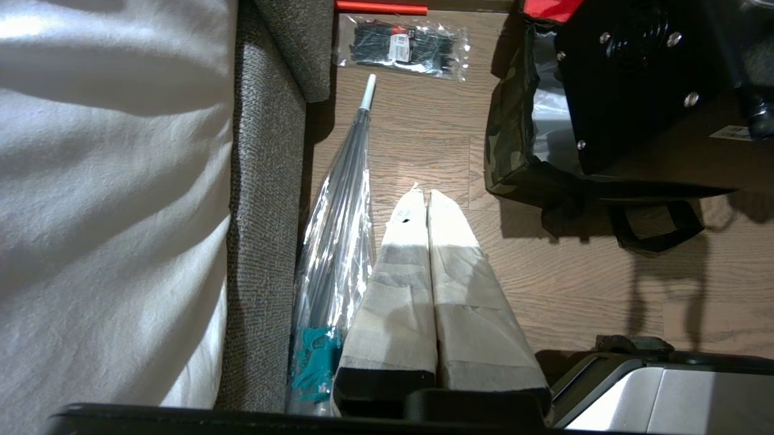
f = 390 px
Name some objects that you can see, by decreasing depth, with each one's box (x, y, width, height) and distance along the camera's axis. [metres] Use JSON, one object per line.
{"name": "pack of black zip ties", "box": [334, 15, 136, 67], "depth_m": 0.712}
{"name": "clear plastic umbrella", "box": [286, 74, 90, 342], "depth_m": 0.588}
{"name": "camouflage bag", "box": [484, 16, 246, 236], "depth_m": 0.512}
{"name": "gray fabric sofa", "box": [215, 0, 118, 412], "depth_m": 0.426}
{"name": "black metal box", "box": [555, 0, 219, 189], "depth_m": 0.327}
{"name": "white blanket", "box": [0, 0, 236, 434], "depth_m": 0.195}

